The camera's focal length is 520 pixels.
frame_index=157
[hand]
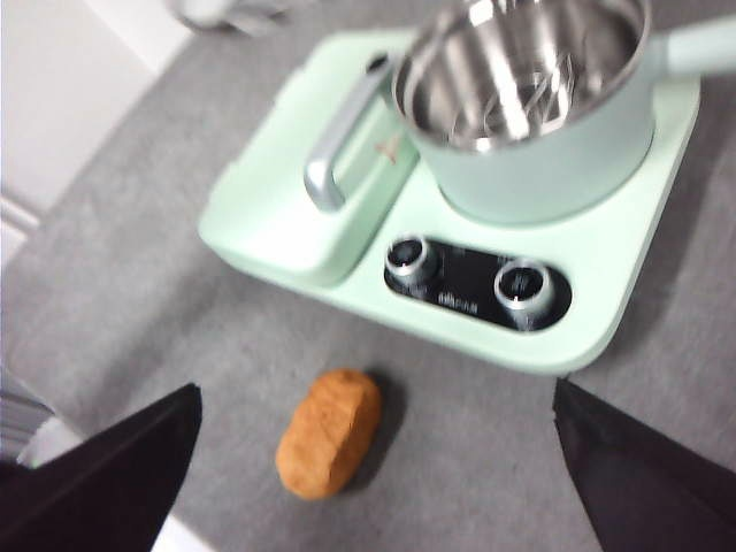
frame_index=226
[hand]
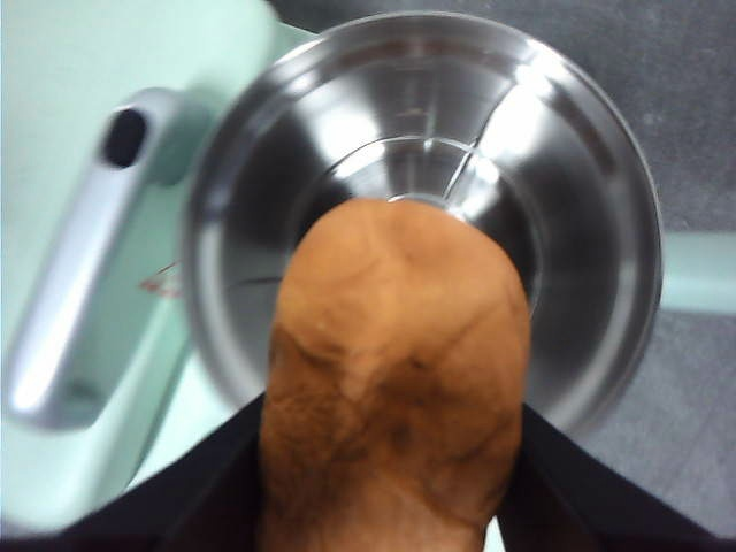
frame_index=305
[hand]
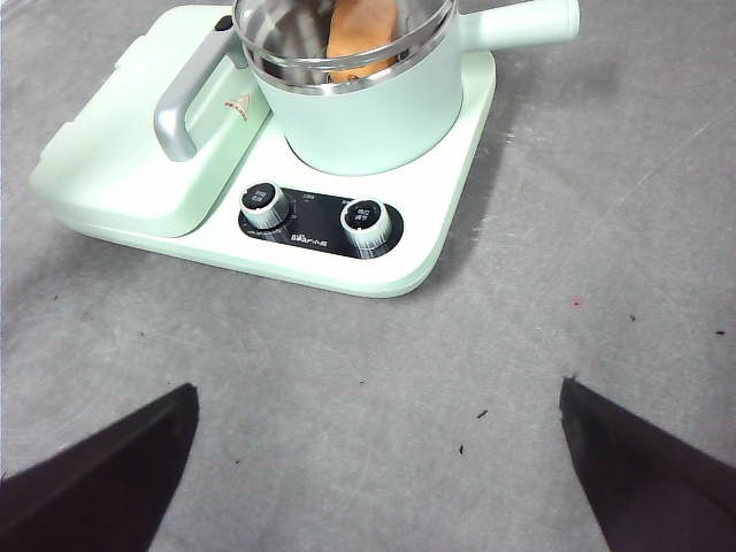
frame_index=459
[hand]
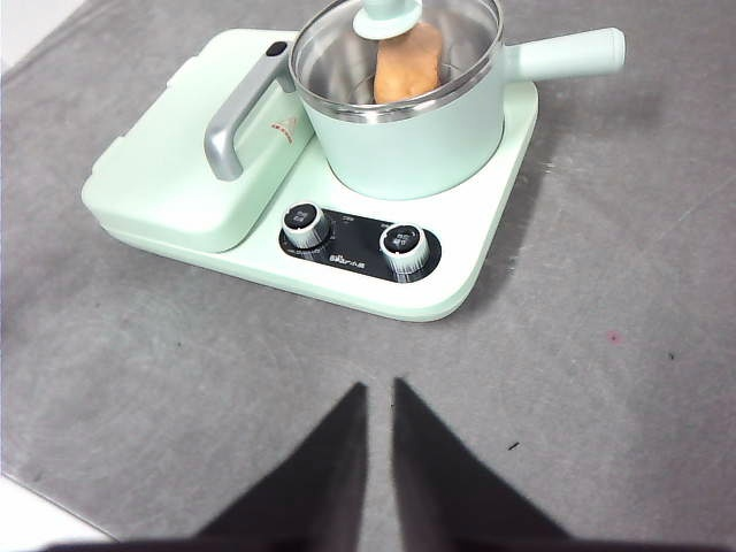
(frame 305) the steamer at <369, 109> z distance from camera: 0.350 m
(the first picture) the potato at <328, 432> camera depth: 0.349 m
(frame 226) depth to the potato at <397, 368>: 0.086 m
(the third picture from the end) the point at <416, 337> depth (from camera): 0.087 m
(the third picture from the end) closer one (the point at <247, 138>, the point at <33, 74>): The point at <247, 138>
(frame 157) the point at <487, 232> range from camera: 0.362 m
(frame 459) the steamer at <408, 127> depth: 0.350 m
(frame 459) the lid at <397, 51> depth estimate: 0.371 m
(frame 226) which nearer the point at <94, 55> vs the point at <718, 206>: The point at <94, 55>
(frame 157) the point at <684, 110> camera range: 0.343 m
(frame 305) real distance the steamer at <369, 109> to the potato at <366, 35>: 0.059 m
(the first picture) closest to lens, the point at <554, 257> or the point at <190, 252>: The point at <554, 257>
